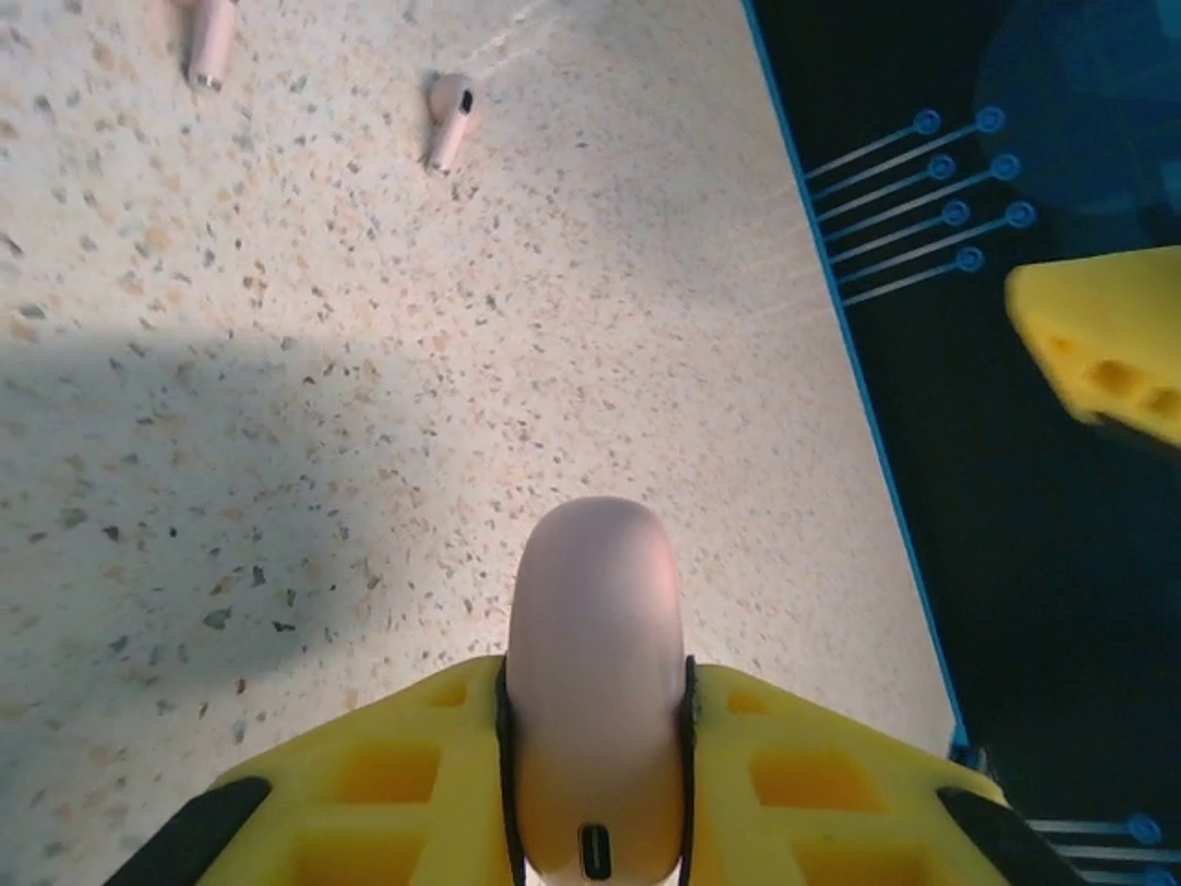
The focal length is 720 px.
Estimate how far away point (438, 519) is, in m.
0.162
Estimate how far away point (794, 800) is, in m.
0.070
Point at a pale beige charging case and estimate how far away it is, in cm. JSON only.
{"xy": [595, 628], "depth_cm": 7.8}
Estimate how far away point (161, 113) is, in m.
0.132
